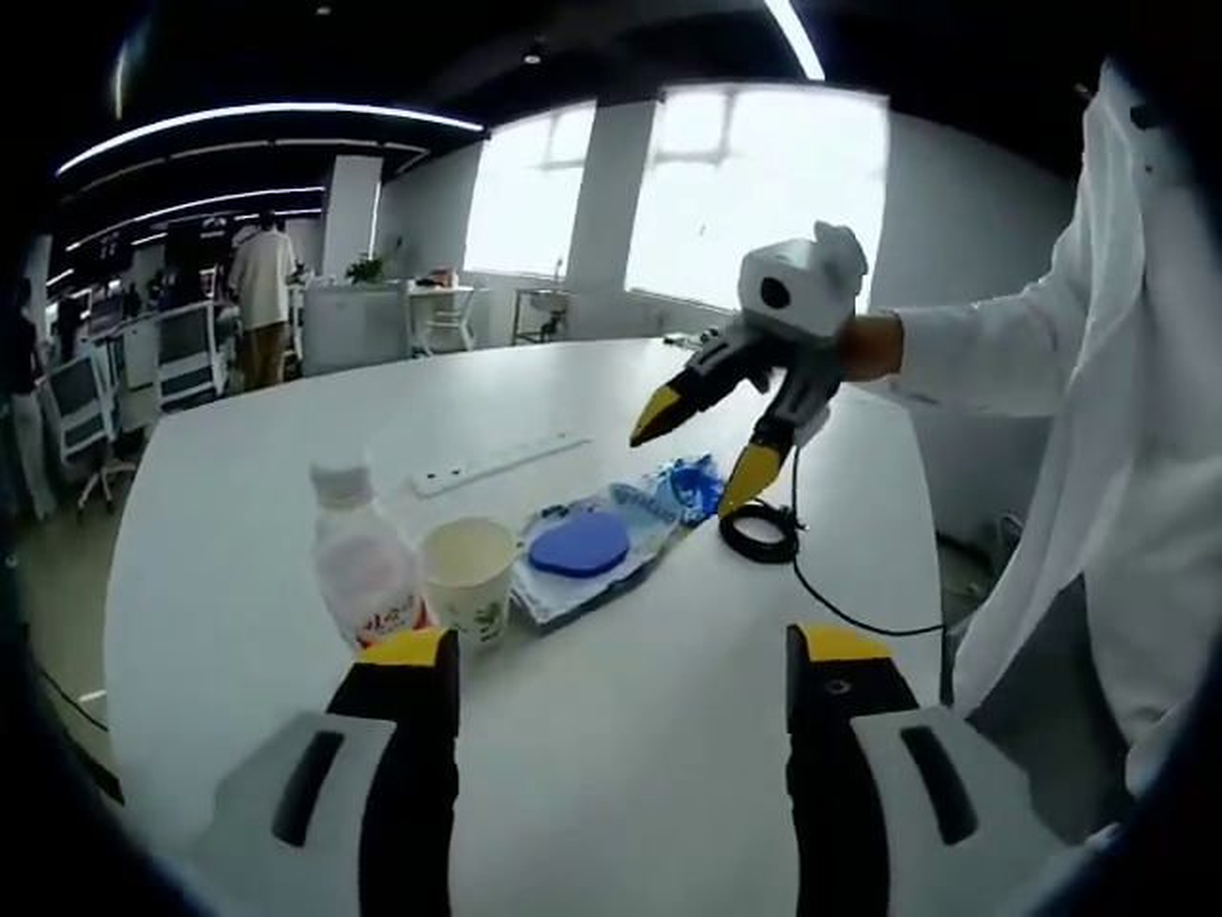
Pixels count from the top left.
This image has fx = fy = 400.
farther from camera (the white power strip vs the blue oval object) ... The white power strip.
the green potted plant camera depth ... 270.8 centimeters.
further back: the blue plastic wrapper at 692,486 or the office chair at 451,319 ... The office chair.
